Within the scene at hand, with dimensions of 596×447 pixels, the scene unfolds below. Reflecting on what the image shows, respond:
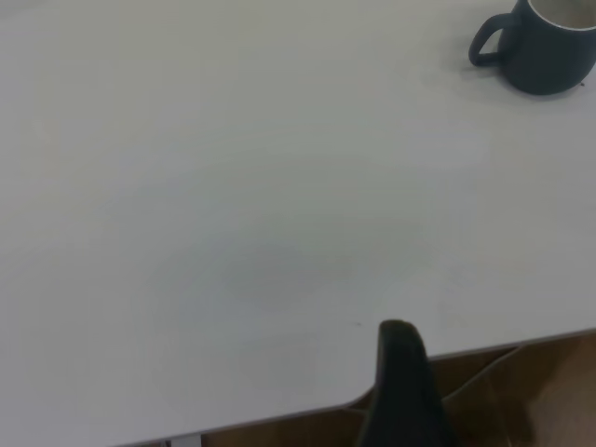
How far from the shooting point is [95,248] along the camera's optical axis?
0.511m

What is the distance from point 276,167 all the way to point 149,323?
0.607ft

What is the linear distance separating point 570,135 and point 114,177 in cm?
44.0

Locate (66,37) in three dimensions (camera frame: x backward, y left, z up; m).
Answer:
(-0.616, 0.254, 0.206)

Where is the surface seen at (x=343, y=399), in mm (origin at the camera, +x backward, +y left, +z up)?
(-452, -31, -134)

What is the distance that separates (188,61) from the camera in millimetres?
602

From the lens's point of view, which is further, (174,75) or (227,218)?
(174,75)

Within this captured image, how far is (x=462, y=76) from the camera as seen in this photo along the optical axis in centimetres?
59.1

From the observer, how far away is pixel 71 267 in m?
0.503

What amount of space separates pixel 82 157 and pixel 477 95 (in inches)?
15.52

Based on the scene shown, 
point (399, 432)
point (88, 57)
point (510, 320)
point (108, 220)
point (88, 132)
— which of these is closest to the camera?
point (399, 432)

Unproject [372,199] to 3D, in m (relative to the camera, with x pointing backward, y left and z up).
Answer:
(-0.530, -0.063, 0.029)

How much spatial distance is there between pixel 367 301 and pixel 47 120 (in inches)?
14.20

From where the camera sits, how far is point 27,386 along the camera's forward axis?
0.460m

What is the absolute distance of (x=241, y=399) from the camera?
45.4cm

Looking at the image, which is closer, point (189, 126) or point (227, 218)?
point (227, 218)

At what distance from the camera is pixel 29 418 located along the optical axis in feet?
1.473

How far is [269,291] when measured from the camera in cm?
49.2

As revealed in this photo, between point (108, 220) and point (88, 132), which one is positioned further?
point (88, 132)

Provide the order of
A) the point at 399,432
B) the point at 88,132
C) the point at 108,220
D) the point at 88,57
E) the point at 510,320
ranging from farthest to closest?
1. the point at 88,57
2. the point at 88,132
3. the point at 108,220
4. the point at 510,320
5. the point at 399,432

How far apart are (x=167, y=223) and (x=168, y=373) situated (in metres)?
0.136

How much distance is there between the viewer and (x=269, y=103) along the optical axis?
0.578 metres

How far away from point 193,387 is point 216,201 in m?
0.169
